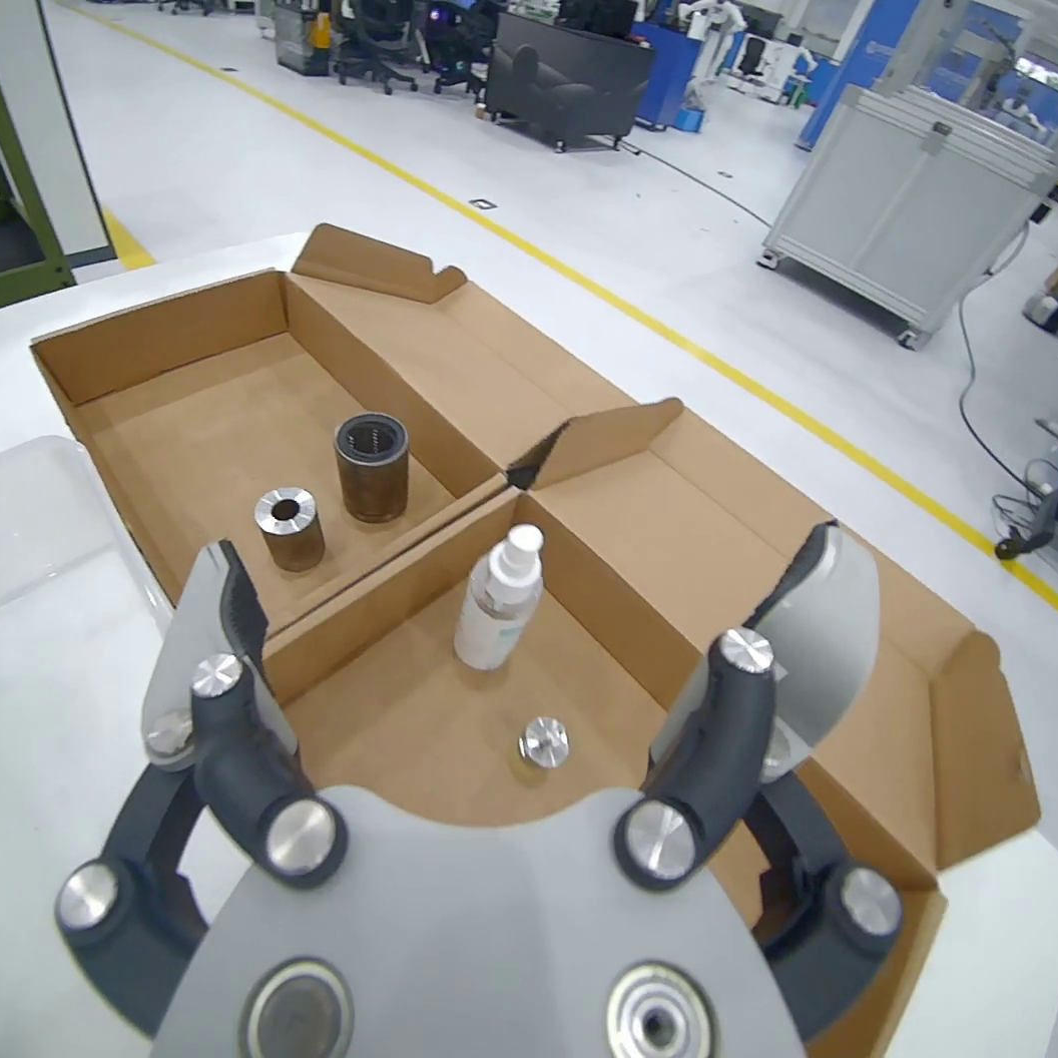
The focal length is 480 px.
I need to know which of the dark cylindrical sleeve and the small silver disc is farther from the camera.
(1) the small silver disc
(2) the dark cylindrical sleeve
2

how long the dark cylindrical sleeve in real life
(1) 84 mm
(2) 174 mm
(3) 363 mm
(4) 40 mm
1

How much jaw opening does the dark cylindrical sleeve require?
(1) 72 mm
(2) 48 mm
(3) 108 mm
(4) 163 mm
2

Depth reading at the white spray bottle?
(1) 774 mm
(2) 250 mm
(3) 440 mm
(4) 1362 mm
2

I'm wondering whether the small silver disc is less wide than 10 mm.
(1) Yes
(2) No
2

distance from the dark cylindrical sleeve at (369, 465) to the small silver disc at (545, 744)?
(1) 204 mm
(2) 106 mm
1

